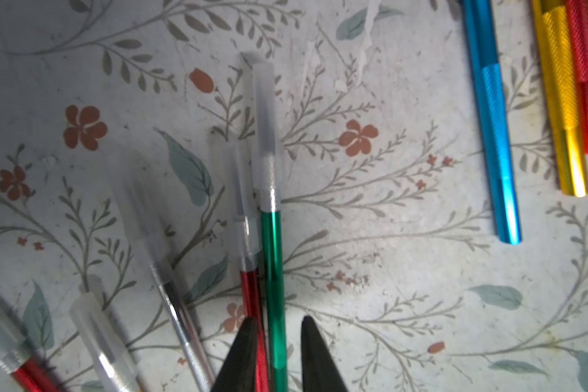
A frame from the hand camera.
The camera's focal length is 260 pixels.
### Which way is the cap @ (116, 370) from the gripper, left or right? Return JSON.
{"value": "left"}

